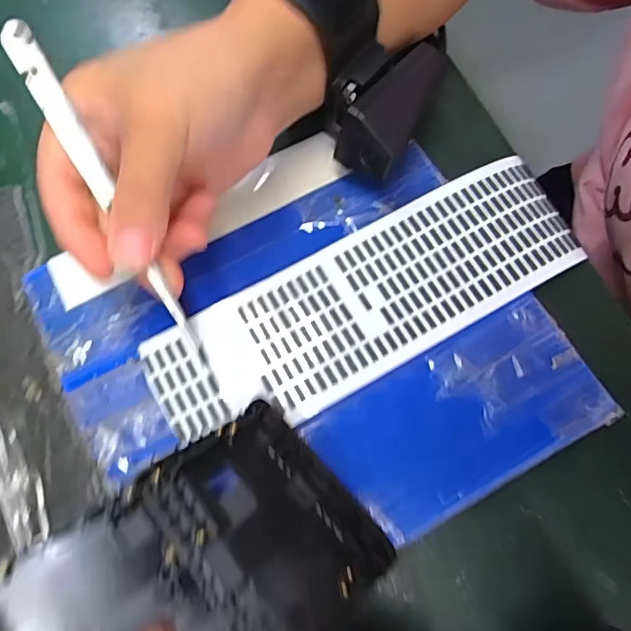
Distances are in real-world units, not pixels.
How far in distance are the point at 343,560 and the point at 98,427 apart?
11.9 cm

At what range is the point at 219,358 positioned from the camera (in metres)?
0.224

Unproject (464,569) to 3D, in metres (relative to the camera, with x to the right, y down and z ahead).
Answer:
(0.060, 0.102, 0.203)

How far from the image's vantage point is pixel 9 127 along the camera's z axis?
278 millimetres

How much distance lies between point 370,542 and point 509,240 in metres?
0.153

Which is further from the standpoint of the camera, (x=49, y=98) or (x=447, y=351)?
(x=447, y=351)

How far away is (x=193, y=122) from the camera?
0.183 m

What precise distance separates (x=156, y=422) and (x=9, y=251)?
0.123 meters

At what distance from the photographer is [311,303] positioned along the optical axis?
232 millimetres

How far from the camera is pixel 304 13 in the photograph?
208 mm

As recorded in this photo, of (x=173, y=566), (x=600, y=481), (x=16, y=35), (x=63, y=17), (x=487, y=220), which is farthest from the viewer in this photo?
(x=63, y=17)

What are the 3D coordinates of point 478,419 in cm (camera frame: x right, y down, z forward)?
(7.0, 4.4, 21.6)

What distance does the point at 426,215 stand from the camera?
245mm

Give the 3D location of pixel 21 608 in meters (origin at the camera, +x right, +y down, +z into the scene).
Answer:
(-0.083, 0.083, 0.143)

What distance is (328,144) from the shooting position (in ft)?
0.879

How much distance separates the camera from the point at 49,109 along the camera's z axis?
187 millimetres

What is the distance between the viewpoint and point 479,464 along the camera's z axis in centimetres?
21.0

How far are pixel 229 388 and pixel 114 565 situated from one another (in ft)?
0.272

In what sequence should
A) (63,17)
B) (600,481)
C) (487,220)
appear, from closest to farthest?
(600,481)
(487,220)
(63,17)

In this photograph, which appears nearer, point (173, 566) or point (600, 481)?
point (173, 566)

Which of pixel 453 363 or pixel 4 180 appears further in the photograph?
pixel 4 180

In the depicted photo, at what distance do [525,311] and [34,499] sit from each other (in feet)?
0.756

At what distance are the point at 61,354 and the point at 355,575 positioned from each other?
15.8cm
